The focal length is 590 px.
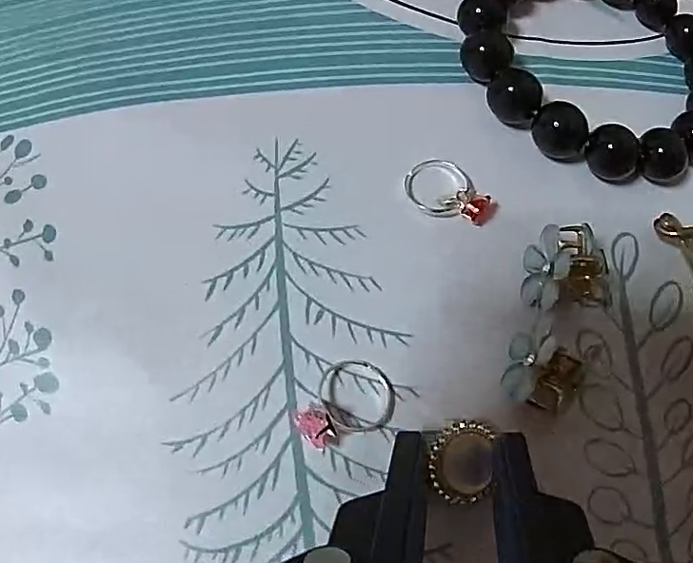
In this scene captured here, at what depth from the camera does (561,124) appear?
14.1 cm

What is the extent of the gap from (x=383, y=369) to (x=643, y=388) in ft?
0.213

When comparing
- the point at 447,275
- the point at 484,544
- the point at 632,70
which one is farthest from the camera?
the point at 632,70

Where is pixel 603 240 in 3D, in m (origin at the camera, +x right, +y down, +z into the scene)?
(0.067, -0.011, 0.143)

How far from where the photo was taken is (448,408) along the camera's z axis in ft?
0.426

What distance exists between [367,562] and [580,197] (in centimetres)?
11.0

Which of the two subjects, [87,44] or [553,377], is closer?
[553,377]

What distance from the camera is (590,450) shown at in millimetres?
126

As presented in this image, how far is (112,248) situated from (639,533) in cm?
15.0

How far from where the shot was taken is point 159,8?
0.171m

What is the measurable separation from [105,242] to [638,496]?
14.9 centimetres

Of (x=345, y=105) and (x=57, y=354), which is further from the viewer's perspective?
(x=345, y=105)

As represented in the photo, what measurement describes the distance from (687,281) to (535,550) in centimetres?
9.7

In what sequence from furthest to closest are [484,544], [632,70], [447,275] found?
[632,70]
[447,275]
[484,544]

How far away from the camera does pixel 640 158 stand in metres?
0.142

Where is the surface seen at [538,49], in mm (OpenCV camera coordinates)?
(56, -72, 163)

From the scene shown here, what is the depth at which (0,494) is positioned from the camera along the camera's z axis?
12.5cm

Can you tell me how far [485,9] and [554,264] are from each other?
7.8 centimetres

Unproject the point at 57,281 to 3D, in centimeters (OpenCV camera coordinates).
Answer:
(-7.7, -0.1, 14.2)

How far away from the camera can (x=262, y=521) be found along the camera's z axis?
123 millimetres

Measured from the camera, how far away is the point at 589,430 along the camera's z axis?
0.417 ft

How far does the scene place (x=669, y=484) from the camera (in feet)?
0.400
